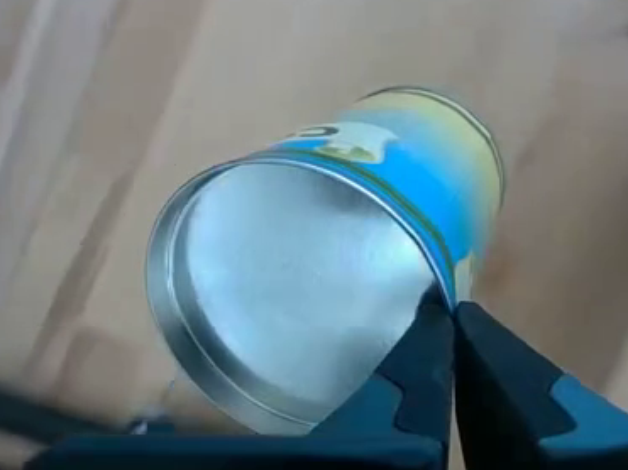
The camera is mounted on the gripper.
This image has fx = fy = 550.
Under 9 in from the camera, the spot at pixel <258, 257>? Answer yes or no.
yes
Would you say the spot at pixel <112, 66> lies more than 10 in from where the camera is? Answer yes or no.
yes
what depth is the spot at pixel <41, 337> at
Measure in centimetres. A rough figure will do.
That's 40 cm.
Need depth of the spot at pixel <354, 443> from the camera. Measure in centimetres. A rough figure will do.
About 4 cm from the camera.
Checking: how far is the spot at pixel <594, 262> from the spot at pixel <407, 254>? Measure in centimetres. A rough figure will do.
It comes to 32 cm.
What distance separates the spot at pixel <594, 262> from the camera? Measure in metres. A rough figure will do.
Depth: 0.38 m.
